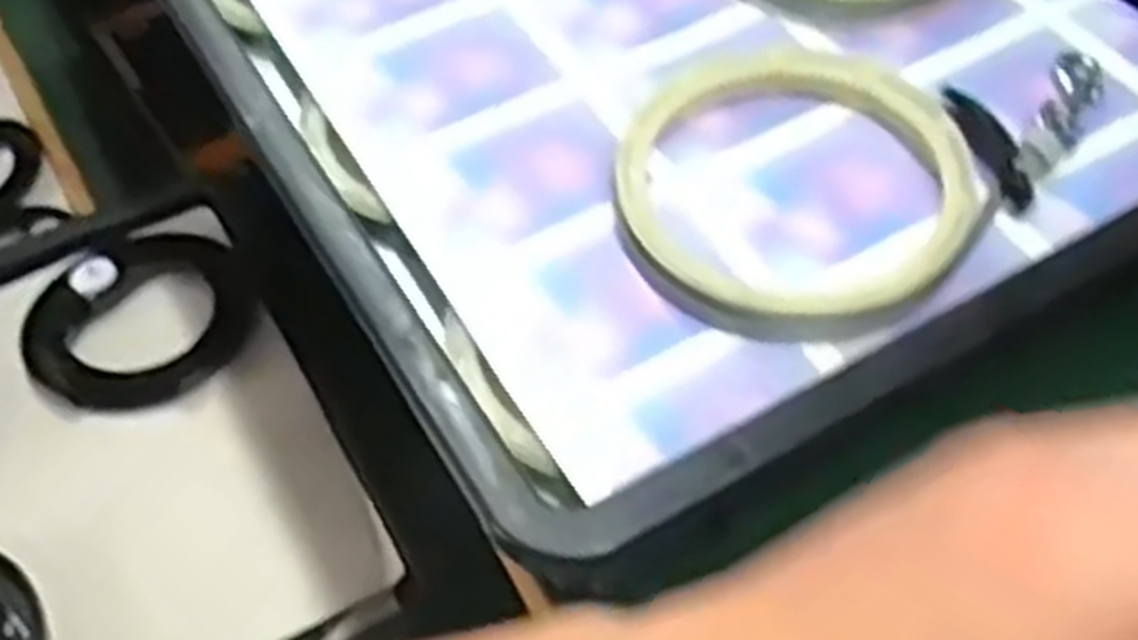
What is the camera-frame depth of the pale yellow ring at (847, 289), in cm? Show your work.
Opposite edges: (612, 194), (988, 194)
True size across the view ≈ 13.3 cm
Size in pixels = 988 - 612 = 376 px
Focal length ≈ 1200 px
Distance from the camera = focal length * true size / size in pixels = 1200 * 13.3 / 376 = 42.4 cm
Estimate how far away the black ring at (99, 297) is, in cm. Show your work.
Opposite edges: (23, 322), (258, 322)
True size across the view ≈ 14.2 cm
Size in pixels = 258 - 23 = 235 px
Distance from the camera = focal length * true size / size in pixels = 1200 * 14.2 / 235 = 72.5 cm
